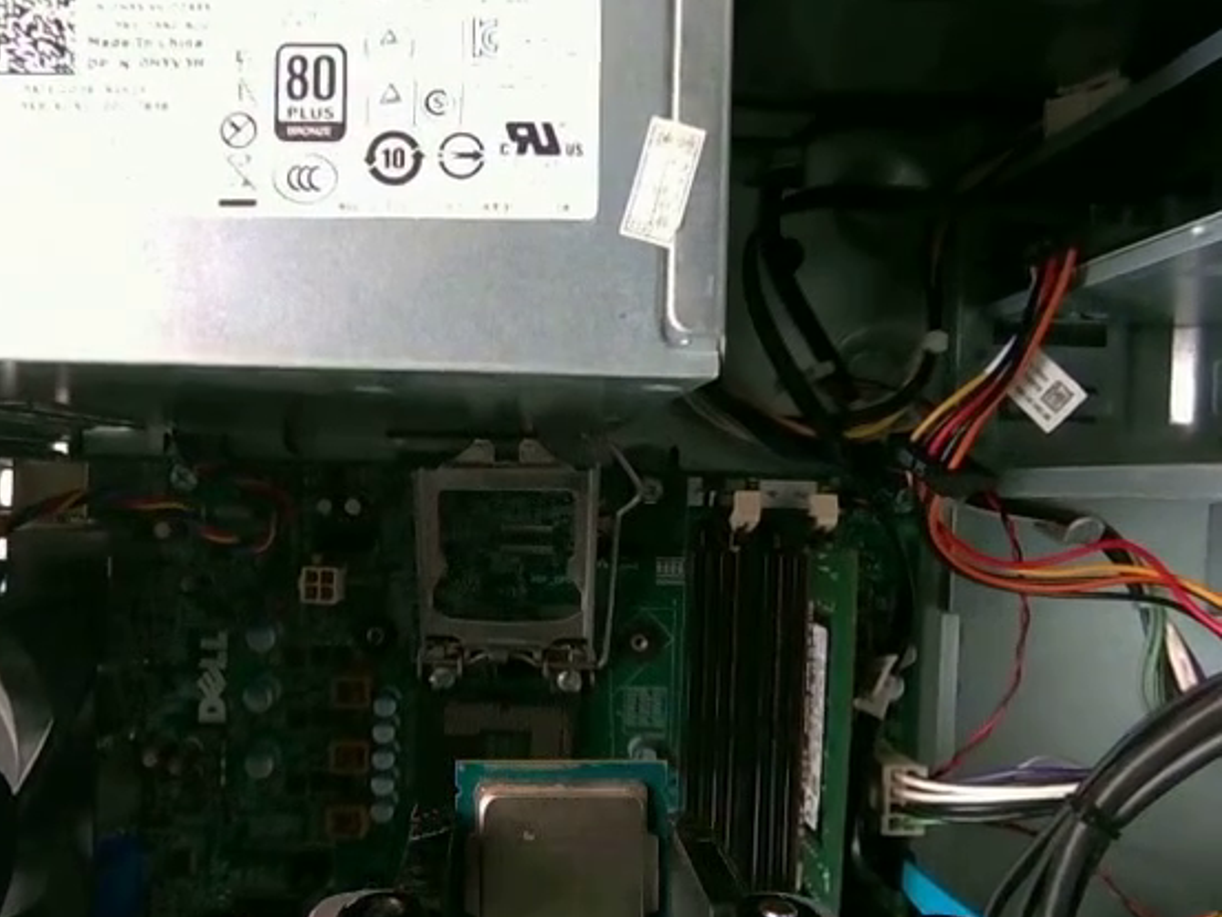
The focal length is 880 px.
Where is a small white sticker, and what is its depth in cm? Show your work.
Location: (670, 160)
Endpoints: (646, 242), (680, 123)
Size in the image = √((680 − 646)² + (242 − 123)²) = 124 px
True size ≈ 1.5 cm
Distance = focal length × true size ÷ size in the image = 880 × 1.5 ÷ 124 = 10.6 cm
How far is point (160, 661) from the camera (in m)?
0.250
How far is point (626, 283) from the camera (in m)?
0.107
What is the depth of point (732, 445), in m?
0.258
